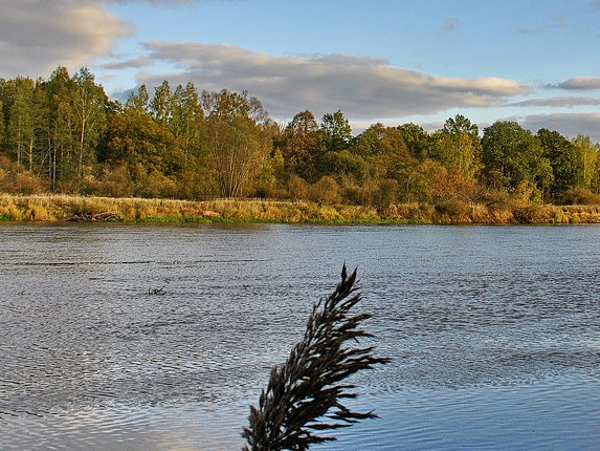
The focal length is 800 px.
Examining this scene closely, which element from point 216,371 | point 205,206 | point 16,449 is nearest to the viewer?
point 16,449

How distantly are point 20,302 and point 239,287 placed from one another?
5087 millimetres

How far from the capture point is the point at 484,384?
30.1 feet

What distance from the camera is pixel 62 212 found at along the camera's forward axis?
176 feet

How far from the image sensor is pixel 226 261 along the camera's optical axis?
26.8 meters

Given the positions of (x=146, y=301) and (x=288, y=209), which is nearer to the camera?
(x=146, y=301)

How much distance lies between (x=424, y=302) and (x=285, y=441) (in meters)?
14.0

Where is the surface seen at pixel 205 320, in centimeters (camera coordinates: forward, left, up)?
(1405, 163, -164)

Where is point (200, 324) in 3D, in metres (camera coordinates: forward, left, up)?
(13.58, 1.67, -1.66)

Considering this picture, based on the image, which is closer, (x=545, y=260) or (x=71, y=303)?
(x=71, y=303)

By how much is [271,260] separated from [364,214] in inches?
1547

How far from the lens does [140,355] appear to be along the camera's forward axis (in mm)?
10974

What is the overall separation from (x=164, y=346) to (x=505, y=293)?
954 centimetres

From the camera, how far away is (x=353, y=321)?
2976 mm

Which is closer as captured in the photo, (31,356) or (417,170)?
(31,356)

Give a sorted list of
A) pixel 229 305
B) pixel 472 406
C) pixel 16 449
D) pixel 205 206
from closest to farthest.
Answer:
1. pixel 16 449
2. pixel 472 406
3. pixel 229 305
4. pixel 205 206

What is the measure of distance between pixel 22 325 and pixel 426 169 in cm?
6706

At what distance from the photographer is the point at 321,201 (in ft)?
219

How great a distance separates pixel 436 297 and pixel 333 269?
6704mm

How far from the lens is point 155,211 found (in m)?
57.6

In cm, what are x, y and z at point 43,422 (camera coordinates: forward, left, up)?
(768, 241, -184)

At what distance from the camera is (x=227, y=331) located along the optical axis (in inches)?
506

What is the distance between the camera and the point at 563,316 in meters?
14.9
